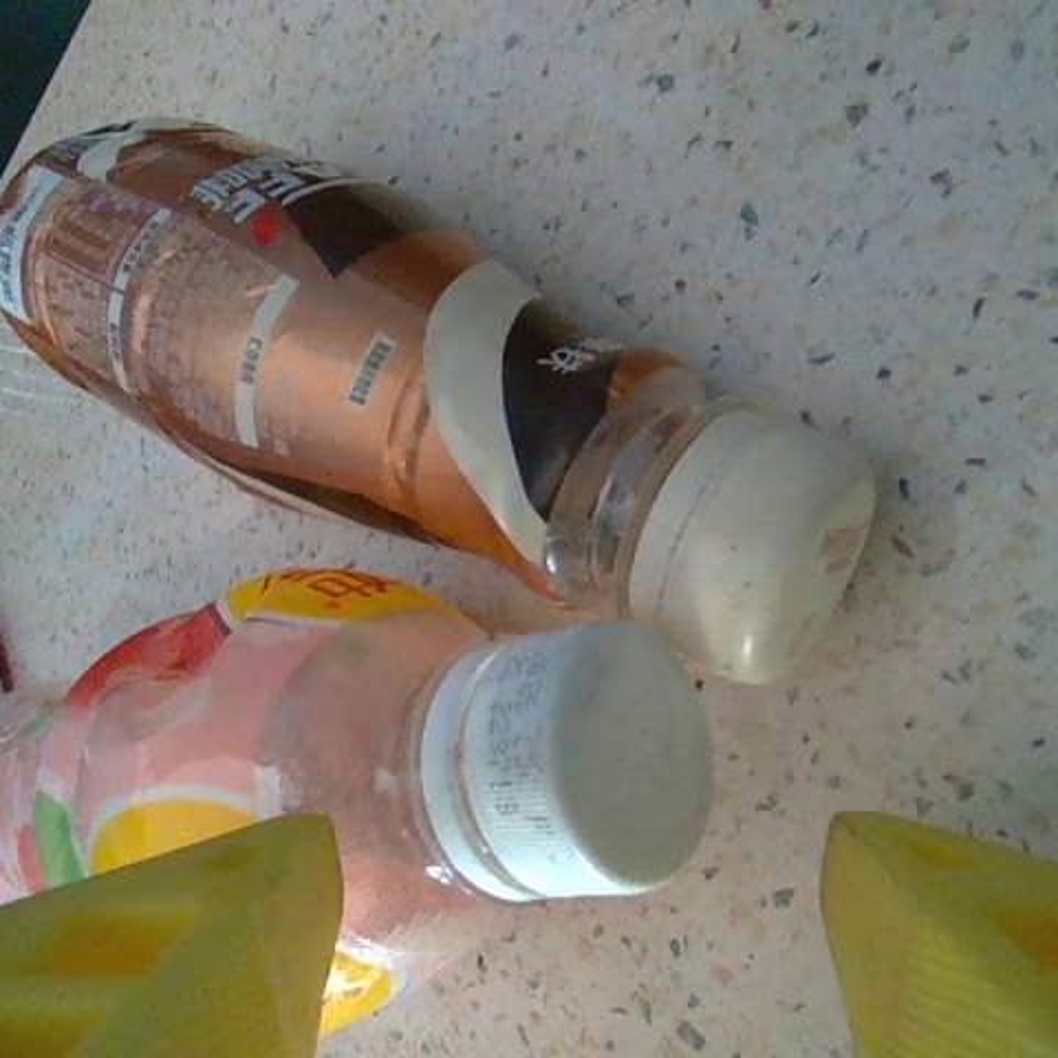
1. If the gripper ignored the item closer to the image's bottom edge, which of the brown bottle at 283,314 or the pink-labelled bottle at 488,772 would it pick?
The brown bottle
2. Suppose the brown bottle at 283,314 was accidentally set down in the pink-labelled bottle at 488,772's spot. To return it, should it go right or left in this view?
Left
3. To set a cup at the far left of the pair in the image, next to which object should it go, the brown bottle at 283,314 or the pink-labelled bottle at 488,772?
The brown bottle
